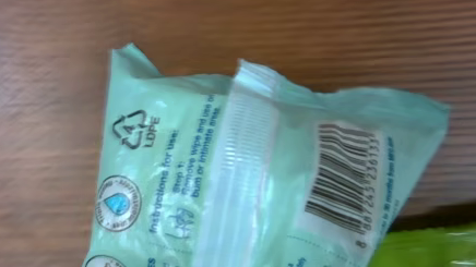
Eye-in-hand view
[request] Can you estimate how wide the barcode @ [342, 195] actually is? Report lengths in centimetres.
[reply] 1.2cm
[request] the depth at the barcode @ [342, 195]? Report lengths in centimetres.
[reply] 7.2cm
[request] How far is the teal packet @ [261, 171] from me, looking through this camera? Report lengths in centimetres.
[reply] 7.3cm
